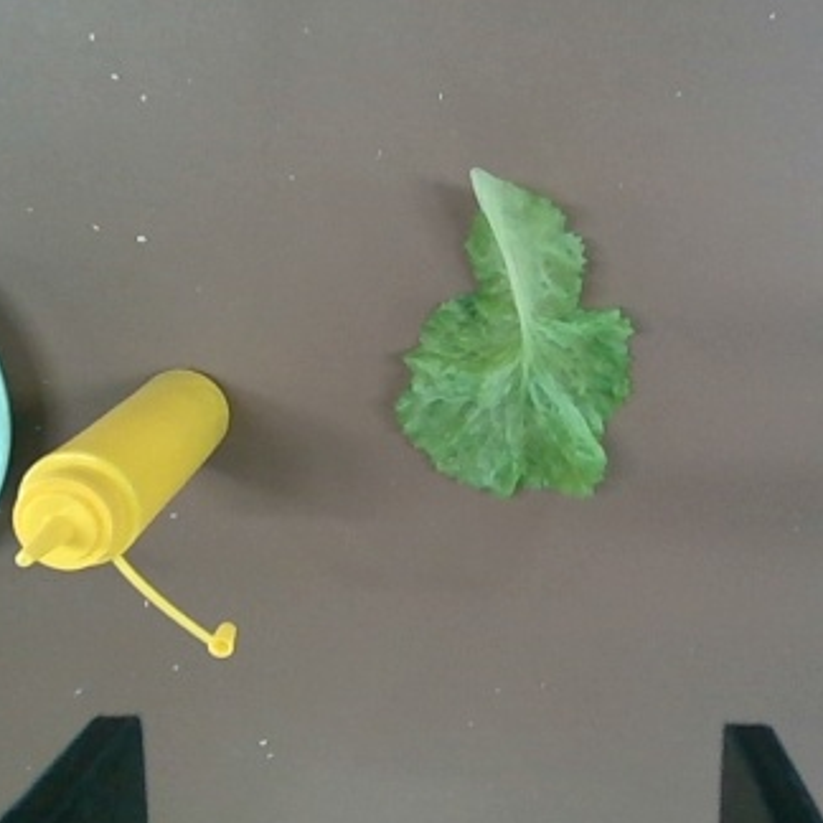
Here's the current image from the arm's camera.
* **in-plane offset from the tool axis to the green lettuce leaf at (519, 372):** 20 mm to the right / 30 mm up
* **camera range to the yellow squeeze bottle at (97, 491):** 369 mm
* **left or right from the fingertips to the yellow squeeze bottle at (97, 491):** left
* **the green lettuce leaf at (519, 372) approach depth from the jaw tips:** 328 mm
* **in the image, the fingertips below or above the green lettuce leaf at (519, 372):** below
